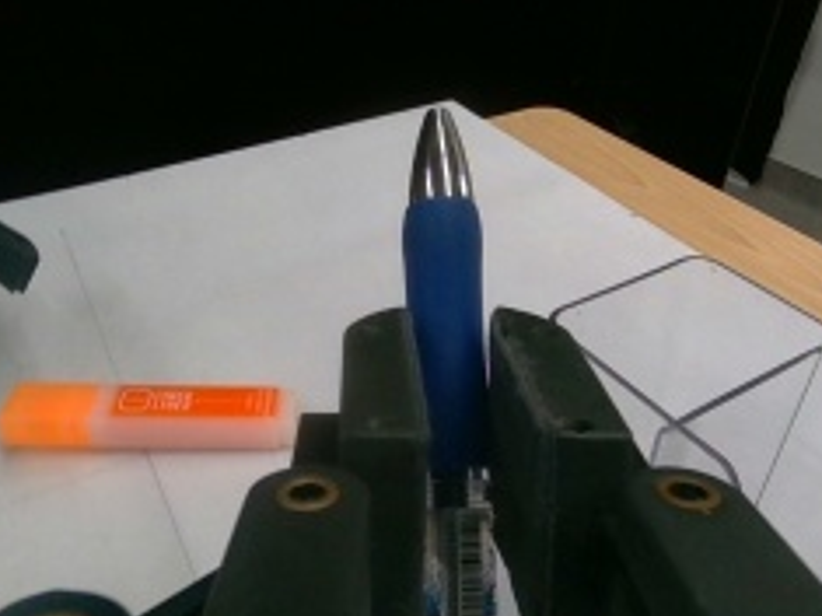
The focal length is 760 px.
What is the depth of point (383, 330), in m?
0.095
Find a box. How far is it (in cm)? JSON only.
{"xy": [729, 421], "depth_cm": 19.0}
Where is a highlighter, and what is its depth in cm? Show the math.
Location: (145, 418)
Opposite edges: (146, 383), (146, 449)
Apparent size = 449 - 383 = 66 px
True size ≈ 2.6 cm
Distance = focal length · true size / apparent size = 760 · 2.6 / 66 = 29.9 cm
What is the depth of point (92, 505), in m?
0.281
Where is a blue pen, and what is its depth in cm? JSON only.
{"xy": [445, 243], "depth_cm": 9.2}
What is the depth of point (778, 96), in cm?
168.1
